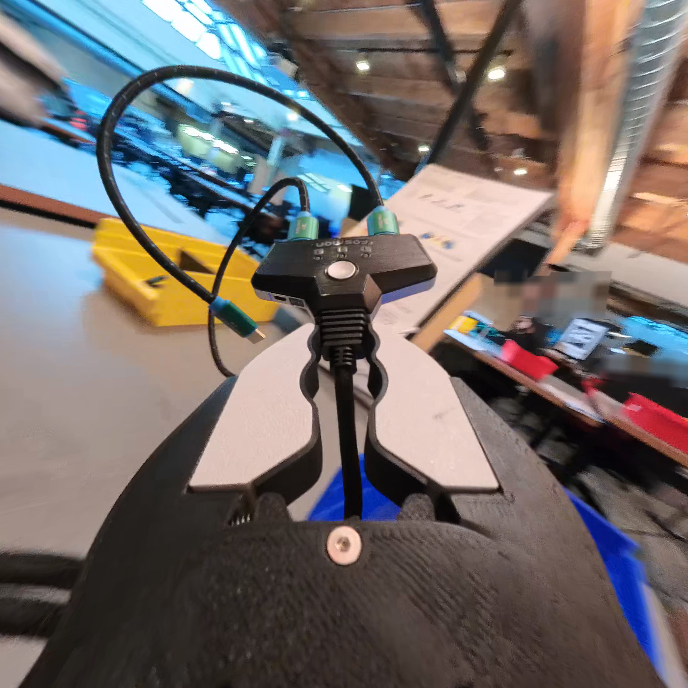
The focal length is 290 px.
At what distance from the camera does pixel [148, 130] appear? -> 4.7 metres.
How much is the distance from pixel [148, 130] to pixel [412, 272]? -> 6.5 metres.
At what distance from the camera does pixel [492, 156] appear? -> 5.0 metres.
